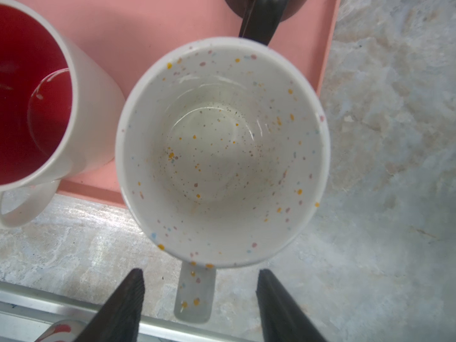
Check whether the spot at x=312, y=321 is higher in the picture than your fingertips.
No.
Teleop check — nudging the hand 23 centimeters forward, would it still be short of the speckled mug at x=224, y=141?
no
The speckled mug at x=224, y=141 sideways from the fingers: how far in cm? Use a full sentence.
The left-right offset of the speckled mug at x=224, y=141 with respect to the end effector is 1.6 centimeters right.
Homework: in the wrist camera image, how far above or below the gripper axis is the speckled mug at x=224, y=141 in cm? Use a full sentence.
On the wrist cam picture, the speckled mug at x=224, y=141 is away from where the fingers aim, vertically, by 2.0 centimeters up.
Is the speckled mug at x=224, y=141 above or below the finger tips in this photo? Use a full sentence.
In the photo, the speckled mug at x=224, y=141 is above the finger tips.
